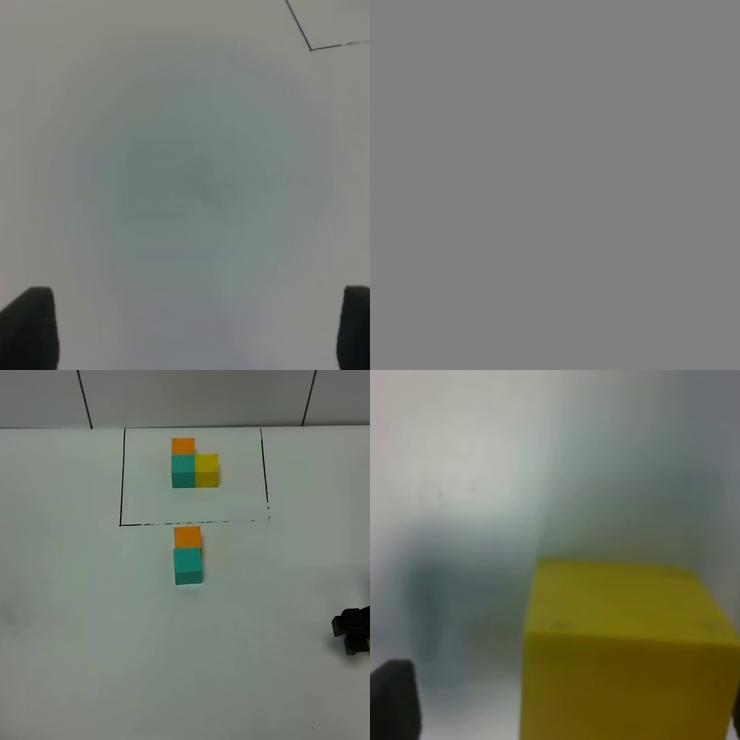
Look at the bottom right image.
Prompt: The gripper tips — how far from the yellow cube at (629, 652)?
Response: 28 mm

